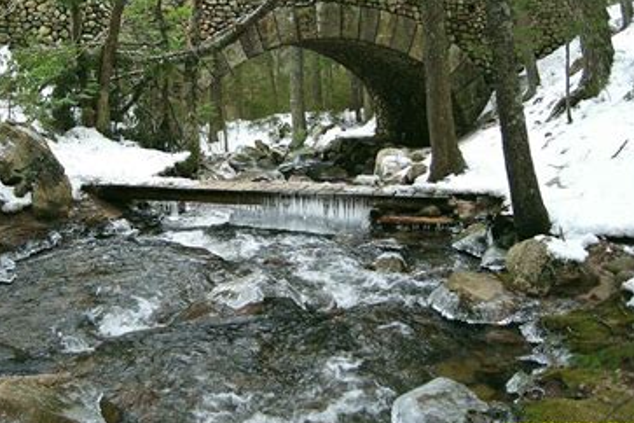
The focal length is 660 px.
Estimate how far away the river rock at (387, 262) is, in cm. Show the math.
Opposite edges: (372, 262), (405, 262)
Real span ≈ 30.0 cm
Span in the image = 405 − 372 = 33 px
Depth = focal length × real span / span in the image = 660 × 30.0 / 33 = 600.0 cm
